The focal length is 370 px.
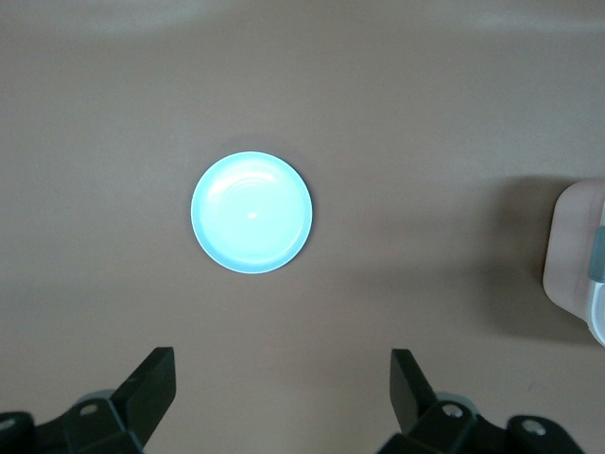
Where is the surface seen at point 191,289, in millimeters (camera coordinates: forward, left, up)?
(593, 185, -95)

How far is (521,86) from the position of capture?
54.5cm

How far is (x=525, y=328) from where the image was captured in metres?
0.582

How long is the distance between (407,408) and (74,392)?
68.6cm

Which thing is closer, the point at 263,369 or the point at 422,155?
the point at 422,155

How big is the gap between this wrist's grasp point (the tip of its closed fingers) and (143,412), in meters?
0.061

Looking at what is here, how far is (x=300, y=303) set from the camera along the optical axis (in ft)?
1.934

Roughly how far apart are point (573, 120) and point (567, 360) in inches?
14.88

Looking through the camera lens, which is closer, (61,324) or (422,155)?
(422,155)

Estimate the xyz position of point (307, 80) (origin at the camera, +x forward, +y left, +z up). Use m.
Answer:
(0.555, -0.003, 0.228)

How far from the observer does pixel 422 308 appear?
1.916 ft

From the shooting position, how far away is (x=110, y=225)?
1.925 feet

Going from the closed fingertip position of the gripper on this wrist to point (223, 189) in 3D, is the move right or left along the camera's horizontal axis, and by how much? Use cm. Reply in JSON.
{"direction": "left", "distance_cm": 11.7}

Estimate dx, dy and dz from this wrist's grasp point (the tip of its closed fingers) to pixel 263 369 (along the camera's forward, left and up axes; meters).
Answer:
(0.439, 0.059, -0.166)

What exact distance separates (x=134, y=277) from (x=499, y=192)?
59.4cm

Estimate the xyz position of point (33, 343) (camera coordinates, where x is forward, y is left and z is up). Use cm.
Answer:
(61.0, 45.7, -18.9)

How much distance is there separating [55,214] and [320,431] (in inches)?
22.21

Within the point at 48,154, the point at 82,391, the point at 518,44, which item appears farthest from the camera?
the point at 82,391

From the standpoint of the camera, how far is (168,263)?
59.0 centimetres

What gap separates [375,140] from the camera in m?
0.561

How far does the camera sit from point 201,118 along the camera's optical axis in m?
0.565

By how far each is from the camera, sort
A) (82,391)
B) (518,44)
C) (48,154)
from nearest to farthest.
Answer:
(518,44), (48,154), (82,391)

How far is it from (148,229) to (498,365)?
0.606m

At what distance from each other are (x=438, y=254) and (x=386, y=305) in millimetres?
115

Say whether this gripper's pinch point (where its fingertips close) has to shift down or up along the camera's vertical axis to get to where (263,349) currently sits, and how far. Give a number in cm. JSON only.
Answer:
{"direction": "down", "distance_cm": 13.2}

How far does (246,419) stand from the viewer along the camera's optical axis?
613mm
